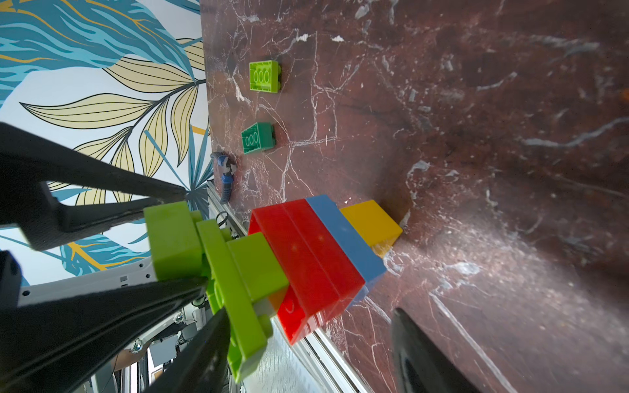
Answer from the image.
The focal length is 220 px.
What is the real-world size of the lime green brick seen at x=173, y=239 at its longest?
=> Best guess, 3.6 centimetres.
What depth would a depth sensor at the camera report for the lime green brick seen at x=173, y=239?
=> Estimated at 10.4 centimetres.
